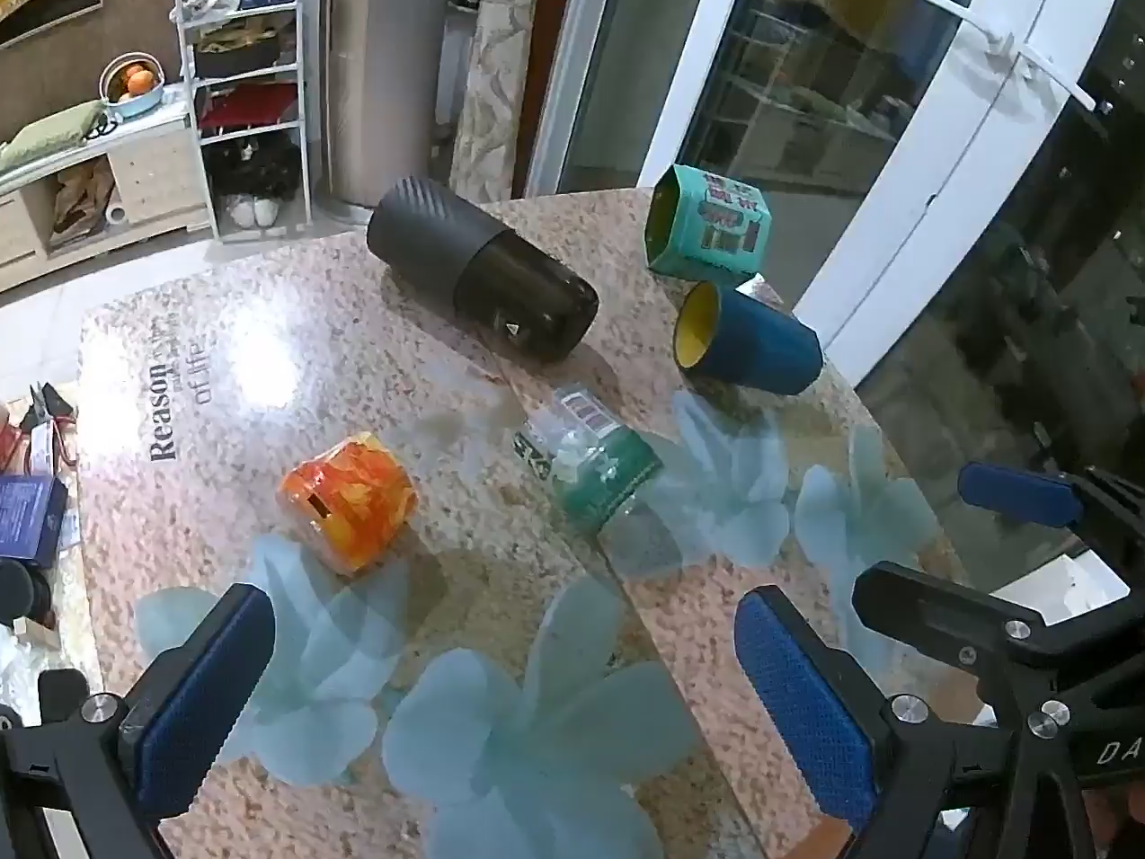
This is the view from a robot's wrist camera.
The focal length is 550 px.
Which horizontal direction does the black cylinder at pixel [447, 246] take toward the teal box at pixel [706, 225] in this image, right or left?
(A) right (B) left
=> (A) right
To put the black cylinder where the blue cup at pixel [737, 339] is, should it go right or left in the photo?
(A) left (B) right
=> (B) right
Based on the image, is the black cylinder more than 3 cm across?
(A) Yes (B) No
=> (A) Yes
